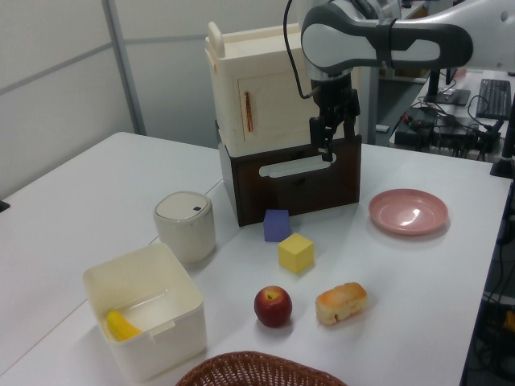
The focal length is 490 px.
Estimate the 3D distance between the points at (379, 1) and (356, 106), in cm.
27.5
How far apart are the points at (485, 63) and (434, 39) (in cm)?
7.5
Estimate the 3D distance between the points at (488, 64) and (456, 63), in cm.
4.3
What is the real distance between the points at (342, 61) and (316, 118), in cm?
19.5
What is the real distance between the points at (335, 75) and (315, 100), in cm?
7.4
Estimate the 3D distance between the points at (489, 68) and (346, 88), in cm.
29.6
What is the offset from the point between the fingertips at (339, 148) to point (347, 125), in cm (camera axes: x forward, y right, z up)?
1.1, 1.9, 4.8
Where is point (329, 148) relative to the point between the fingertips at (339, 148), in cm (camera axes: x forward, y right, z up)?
-5.1, -2.7, -0.5
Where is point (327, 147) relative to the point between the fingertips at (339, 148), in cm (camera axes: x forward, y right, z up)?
-5.1, -3.1, -0.3
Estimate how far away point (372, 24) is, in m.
0.69
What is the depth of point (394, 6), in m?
0.78
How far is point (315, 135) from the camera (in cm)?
94.3
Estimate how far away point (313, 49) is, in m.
0.74
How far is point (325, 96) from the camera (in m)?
0.91
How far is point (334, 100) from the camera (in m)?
0.91
